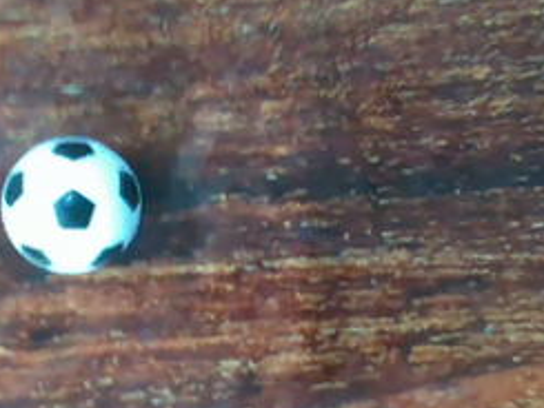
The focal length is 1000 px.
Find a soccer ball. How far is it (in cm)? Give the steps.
Location: (74, 187)
Edges: (1, 206), (140, 206)
Apparent size = 140 - 1 = 139 px
True size ≈ 3.6 cm
Depth = focal length · true size / apparent size = 1000 · 3.6 / 139 = 25.9 cm
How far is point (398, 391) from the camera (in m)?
0.293
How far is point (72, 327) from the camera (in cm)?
28.7
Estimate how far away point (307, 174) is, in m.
0.284
